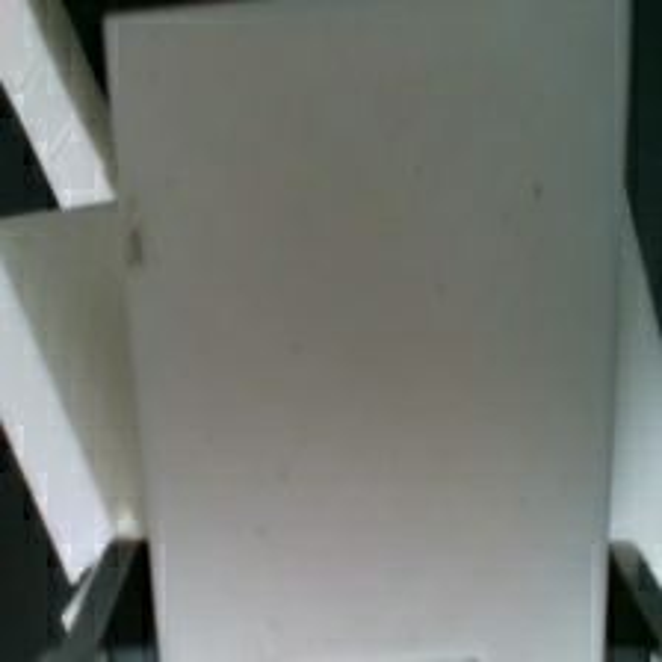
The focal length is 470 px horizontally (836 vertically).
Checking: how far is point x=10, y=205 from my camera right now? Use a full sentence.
From the lens, point x=10, y=205 is about 222 millimeters away.
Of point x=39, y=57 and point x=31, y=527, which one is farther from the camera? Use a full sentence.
Given point x=31, y=527 and point x=39, y=57, the farther one from the lens is point x=31, y=527.
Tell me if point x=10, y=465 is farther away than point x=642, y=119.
Yes
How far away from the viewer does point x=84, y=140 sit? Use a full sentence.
The camera is separated from point x=84, y=140 by 202 millimeters.
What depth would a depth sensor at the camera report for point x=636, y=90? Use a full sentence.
The camera's distance to point x=636, y=90 comes out to 204 millimeters.
